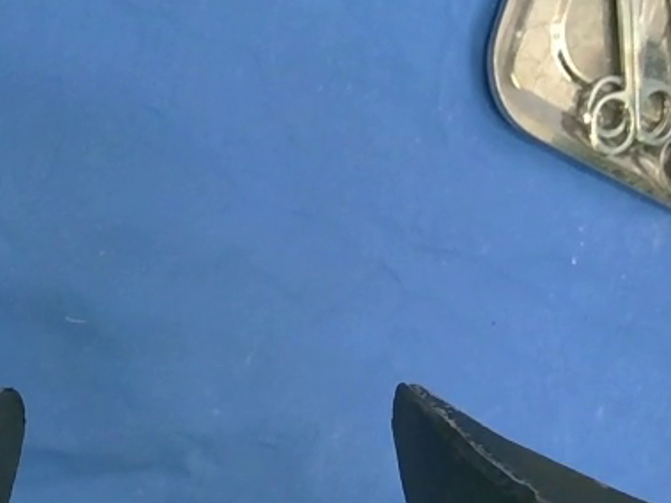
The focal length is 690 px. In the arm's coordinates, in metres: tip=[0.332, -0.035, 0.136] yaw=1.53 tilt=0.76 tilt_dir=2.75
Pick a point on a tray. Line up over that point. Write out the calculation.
Tray: pixel (501, 50)
Spot straight below the gripper: (117, 305)
Error right in the picture ≈ 0.165 m
Error up in the picture ≈ 0.105 m
Picture right, in the arm's axes = (cos(yaw), sin(yaw)) = (cos(1.53), sin(1.53)) = (0.041, 0.999)
Picture up, in the arm's axes = (-sin(yaw), cos(yaw)) = (-0.999, 0.041)
Move = error right × picture right + error up × picture up = 0.165 × (0.041, 0.999) + 0.105 × (-0.999, 0.041) = (-0.098, 0.169) m
New position = tip + move = (0.332, -0.035) + (-0.098, 0.169) = (0.234, 0.134) m
Distance to move = √((-0.098)² + 0.169²) = 0.195 m
Lined up before moving (within 0.02 m)? 0.195 ≥ 0.02, so no
